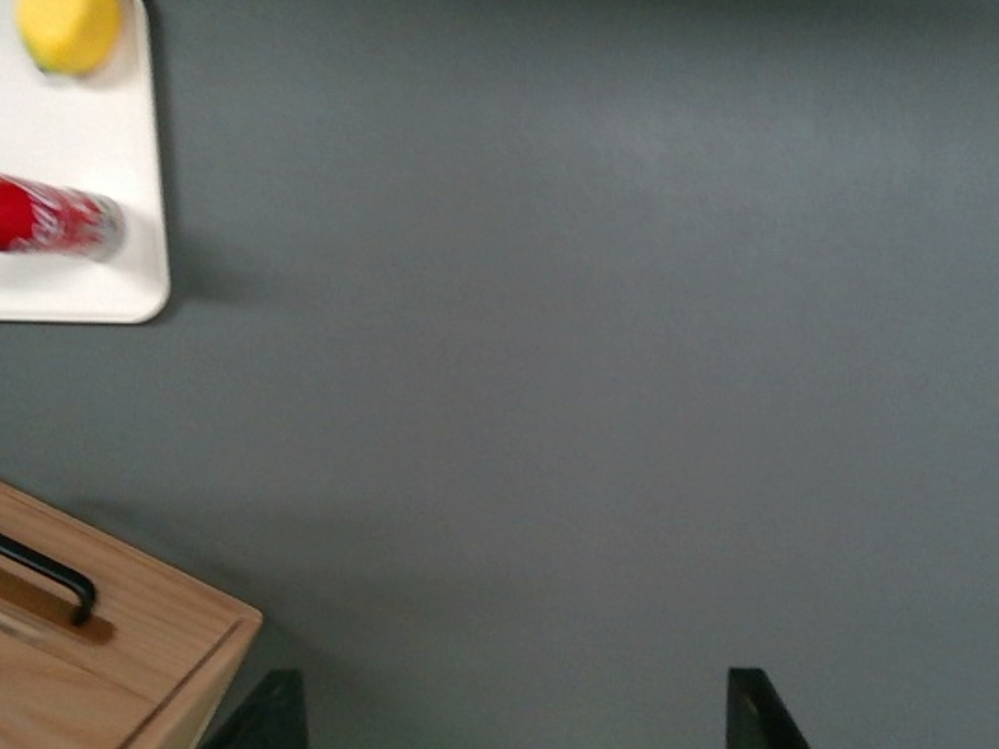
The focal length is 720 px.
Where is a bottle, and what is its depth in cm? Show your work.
Pixel: (34, 216)
Edges: (28, 252), (41, 185)
Size in the image = √((41 - 28)² + (252 - 185)²) = 68 px
Real size ≈ 4.7 cm
Depth = focal length × real size / size in the image = 720 × 4.7 / 68 = 49.8 cm
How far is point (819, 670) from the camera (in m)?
0.675
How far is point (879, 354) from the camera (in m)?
0.619
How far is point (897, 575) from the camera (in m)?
0.660
